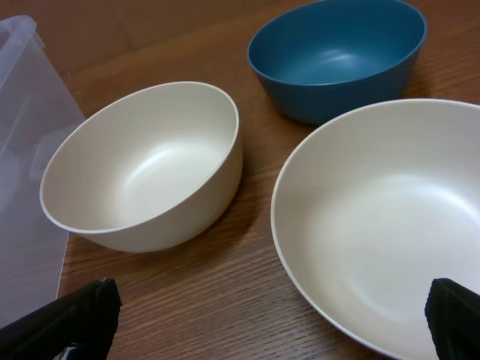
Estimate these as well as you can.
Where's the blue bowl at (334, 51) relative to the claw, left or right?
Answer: right
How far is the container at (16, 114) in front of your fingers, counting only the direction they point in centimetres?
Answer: 19 centimetres
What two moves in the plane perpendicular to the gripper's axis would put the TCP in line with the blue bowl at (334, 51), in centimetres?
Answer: right 8 centimetres and up 5 centimetres
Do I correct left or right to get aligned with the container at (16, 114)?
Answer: left
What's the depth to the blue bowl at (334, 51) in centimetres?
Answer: 38 centimetres
